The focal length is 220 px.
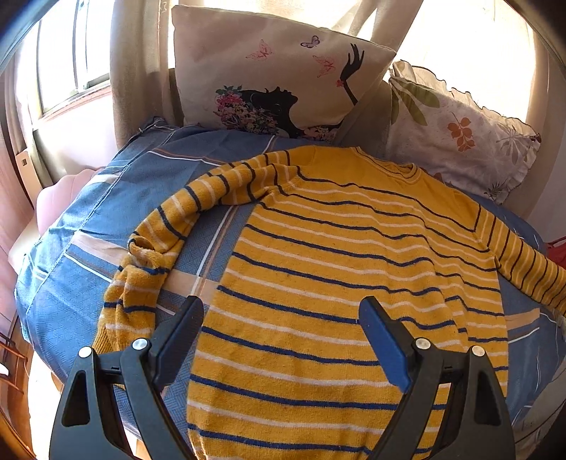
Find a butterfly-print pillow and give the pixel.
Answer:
[269, 71]

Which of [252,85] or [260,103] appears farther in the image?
[260,103]

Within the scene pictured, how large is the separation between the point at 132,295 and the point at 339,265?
7.63 inches

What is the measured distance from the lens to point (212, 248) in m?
0.223

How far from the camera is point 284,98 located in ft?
1.033

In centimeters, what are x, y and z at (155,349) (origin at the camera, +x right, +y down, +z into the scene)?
(-4.6, 4.1, 6.3)

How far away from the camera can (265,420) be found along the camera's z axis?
115 millimetres

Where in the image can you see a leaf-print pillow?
(456, 131)

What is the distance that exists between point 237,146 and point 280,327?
321mm

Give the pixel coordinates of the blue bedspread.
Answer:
(88, 226)

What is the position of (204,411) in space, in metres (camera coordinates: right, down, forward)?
(-0.055, 0.125, 0.111)

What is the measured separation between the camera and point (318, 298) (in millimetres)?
191

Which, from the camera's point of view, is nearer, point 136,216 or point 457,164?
point 136,216

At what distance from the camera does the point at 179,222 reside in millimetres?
212

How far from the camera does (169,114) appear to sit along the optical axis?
1.419 feet

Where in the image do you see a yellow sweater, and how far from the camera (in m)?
(353, 269), 0.215 m

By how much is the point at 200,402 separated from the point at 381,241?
245mm

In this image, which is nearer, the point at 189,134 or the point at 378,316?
the point at 378,316

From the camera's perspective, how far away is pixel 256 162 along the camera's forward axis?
0.905 ft

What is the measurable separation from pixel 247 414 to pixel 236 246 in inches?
6.27

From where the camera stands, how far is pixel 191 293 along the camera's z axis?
0.186 metres
